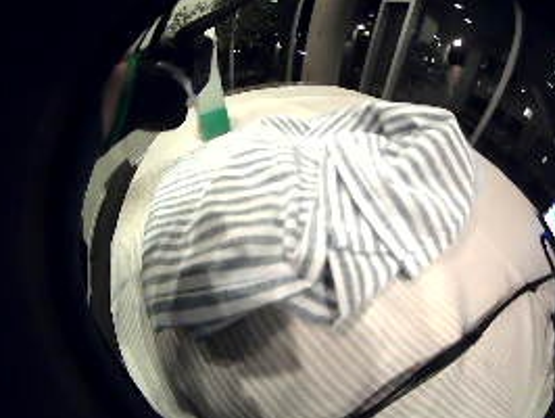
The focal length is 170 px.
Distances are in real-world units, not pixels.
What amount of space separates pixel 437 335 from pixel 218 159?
9.19 inches

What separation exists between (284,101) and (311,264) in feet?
1.518

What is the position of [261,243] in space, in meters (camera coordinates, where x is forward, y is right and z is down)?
(0.090, -0.009, 0.018)

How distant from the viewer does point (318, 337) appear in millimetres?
82

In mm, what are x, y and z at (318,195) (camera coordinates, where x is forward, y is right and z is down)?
(130, 31, -11)

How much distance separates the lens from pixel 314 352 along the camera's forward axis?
7.6 cm

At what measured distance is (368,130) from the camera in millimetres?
139

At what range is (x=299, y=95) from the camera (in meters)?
0.490

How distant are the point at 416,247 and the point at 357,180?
0.068m

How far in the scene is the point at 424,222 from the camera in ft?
0.287

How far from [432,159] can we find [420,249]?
0.070 m

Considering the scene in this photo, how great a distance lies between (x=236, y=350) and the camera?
0.082 meters

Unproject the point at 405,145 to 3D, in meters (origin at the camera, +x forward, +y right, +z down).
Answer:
(0.104, 0.098, -0.055)

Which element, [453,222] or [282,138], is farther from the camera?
[282,138]

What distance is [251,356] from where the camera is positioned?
0.259 ft

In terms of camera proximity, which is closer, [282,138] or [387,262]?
[387,262]

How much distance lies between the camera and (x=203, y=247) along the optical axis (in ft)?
0.269

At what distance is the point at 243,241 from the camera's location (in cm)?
8.7

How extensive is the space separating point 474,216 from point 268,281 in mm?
257

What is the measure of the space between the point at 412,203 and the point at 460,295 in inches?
3.81

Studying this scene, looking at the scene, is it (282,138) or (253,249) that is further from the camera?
(282,138)
